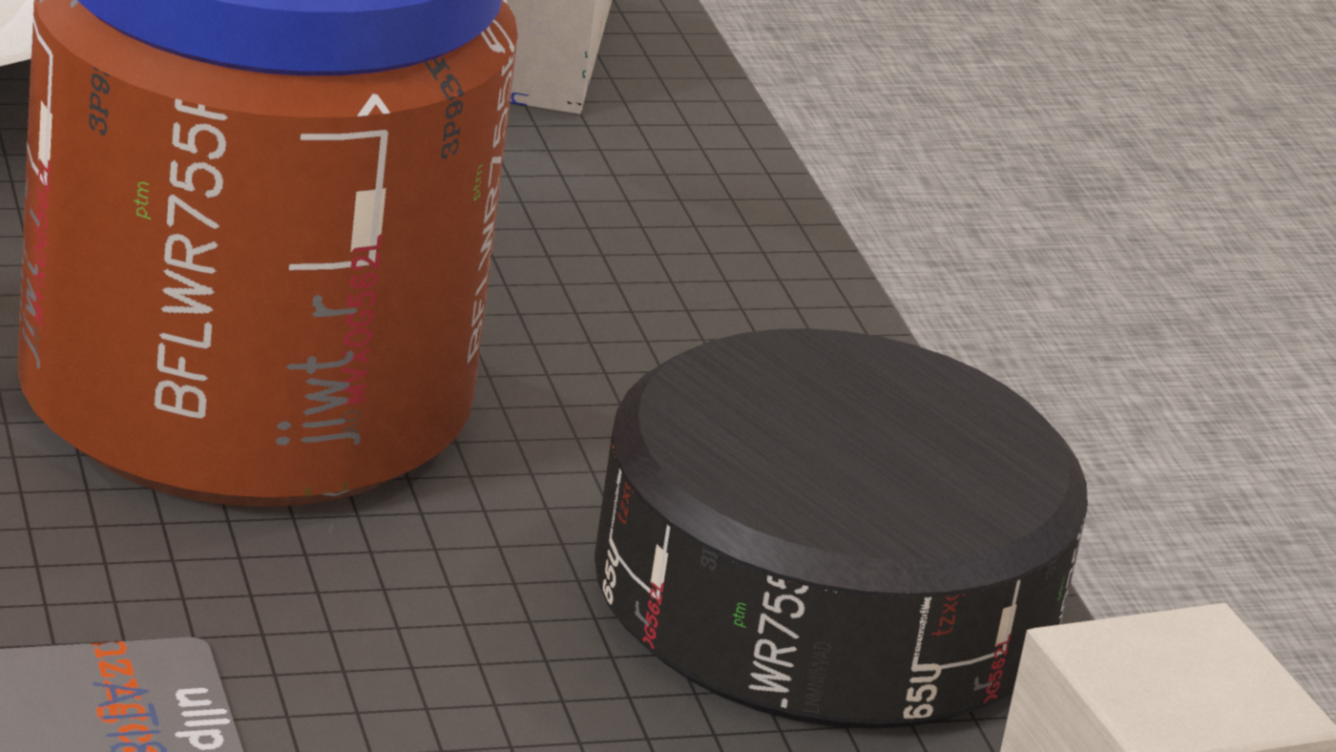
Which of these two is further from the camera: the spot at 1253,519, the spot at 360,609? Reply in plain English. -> Of the spot at 1253,519 and the spot at 360,609, the one sitting further away is the spot at 1253,519.
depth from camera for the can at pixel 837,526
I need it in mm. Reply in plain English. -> The can at pixel 837,526 lies at roughly 598 mm from the camera.
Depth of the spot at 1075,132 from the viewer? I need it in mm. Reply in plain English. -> From the lens, the spot at 1075,132 is about 2795 mm away.
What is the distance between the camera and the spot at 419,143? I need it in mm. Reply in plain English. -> From the look of it, the spot at 419,143 is 611 mm from the camera.
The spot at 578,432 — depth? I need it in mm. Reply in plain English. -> The range from the camera to the spot at 578,432 is 681 mm.
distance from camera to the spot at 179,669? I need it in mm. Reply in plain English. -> Along the camera's viewing axis, the spot at 179,669 is 596 mm out.
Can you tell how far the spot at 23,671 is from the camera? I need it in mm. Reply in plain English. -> The spot at 23,671 appears at a camera distance of 590 mm.
